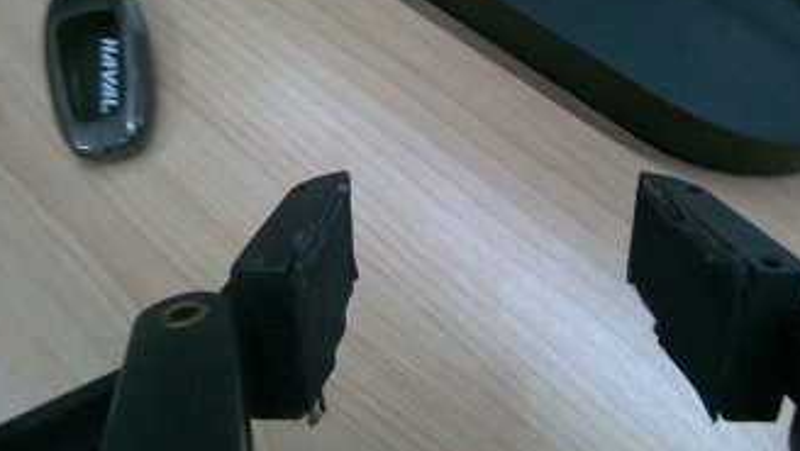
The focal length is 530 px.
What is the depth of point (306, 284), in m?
0.070
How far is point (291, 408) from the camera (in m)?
0.070
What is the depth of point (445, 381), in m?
0.183
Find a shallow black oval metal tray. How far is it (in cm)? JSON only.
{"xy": [737, 13], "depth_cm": 24.6}
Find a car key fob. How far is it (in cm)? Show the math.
Pixel: (98, 57)
Opposite edges: (47, 49), (146, 35)
Span in the image = √((146 − 47)² + (49 − 35)²) = 100 px
Actual span ≈ 3.9 cm
Distance = focal length × actual span / span in the image = 530 × 3.9 / 100 = 20.7 cm
